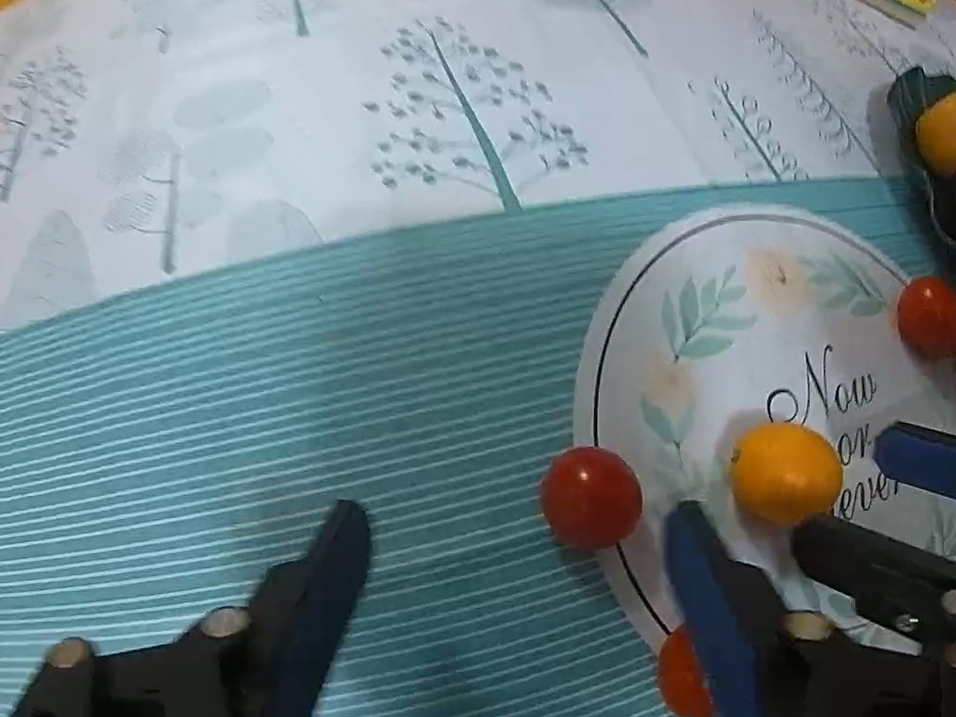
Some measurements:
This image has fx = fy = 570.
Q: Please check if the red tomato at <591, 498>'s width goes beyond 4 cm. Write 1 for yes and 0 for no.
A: 0
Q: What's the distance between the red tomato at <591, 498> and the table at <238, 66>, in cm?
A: 24.3 cm
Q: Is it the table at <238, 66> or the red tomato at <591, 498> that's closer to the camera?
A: the red tomato
